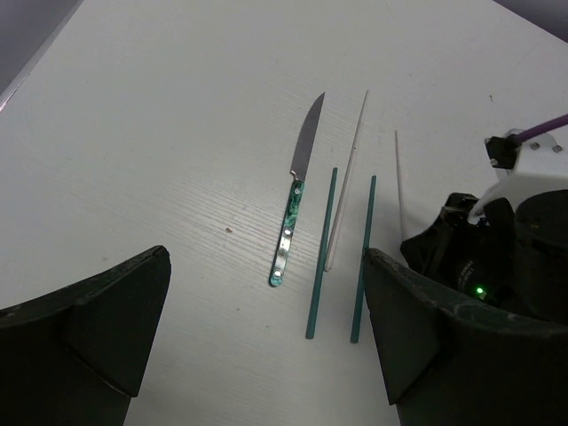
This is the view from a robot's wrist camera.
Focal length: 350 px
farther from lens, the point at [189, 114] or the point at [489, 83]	point at [489, 83]
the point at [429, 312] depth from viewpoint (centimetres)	8.3
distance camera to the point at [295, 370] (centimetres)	34.2
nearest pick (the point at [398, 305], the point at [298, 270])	point at [398, 305]
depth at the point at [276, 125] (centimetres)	39.6
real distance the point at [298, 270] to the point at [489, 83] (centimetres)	38.2
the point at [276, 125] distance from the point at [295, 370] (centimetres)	26.1
